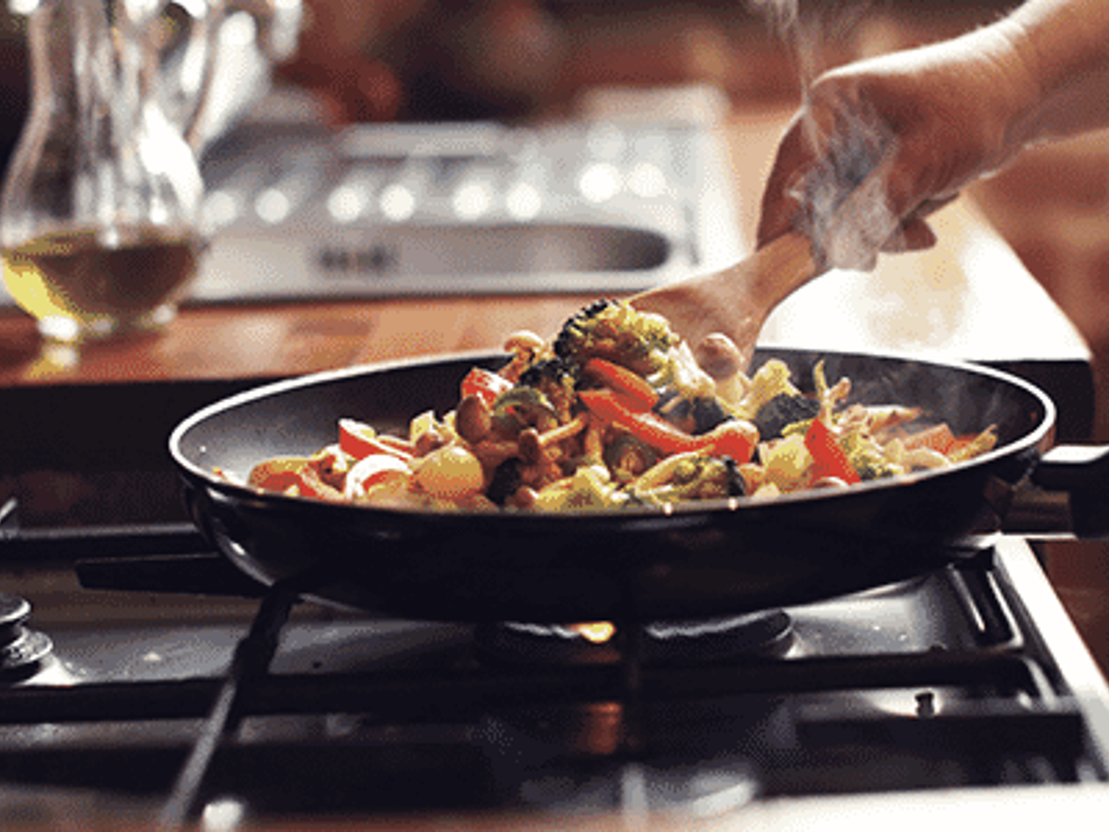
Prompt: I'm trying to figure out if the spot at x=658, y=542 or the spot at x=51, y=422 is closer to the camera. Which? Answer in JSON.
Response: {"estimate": "spot at x=658, y=542"}

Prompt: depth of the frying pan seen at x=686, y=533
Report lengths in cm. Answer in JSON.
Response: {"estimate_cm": 82.1}

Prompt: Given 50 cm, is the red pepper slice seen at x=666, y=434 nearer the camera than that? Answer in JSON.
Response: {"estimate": false}

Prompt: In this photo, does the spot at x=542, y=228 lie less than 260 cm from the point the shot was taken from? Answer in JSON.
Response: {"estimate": true}

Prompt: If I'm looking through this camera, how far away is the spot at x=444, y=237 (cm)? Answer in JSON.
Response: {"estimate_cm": 159.2}

